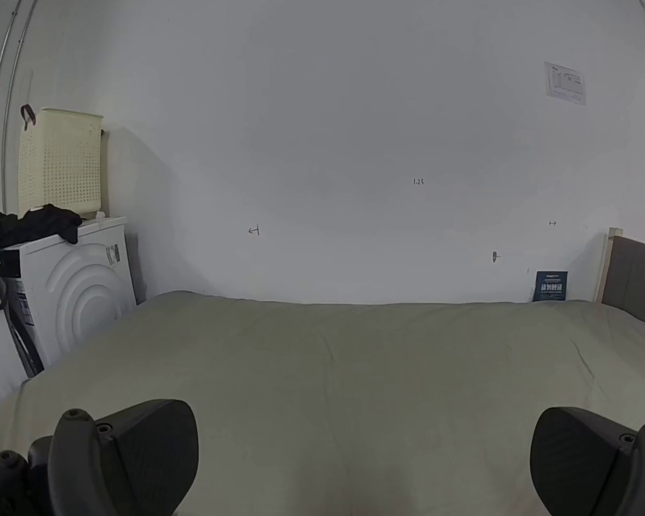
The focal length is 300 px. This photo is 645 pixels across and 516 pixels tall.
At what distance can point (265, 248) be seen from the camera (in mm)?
1209

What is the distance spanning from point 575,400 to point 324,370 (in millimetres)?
600

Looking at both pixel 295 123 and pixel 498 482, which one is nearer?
pixel 498 482

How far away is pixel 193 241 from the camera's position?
1.252m

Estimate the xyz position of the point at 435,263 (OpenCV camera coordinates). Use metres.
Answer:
(0.441, 0.020, 1.123)

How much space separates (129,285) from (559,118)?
198.3cm

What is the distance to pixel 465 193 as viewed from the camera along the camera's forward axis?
1048mm

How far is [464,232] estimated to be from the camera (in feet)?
3.545

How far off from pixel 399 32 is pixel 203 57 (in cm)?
81.7

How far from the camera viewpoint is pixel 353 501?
0.346m

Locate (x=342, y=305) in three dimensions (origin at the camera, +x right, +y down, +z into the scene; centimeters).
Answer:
(7.2, 17.6, 110.0)

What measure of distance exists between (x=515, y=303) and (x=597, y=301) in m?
0.501

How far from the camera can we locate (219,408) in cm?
55.5

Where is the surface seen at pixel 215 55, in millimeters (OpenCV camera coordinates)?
(-484, -853, 1057)

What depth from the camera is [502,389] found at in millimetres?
549

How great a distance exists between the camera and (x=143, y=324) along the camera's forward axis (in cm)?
90.2

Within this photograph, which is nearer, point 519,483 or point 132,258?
point 519,483

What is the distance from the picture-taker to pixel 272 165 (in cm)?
113.3

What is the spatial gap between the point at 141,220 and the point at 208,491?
1254mm

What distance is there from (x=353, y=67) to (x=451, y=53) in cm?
39.2

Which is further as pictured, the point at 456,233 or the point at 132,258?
the point at 132,258
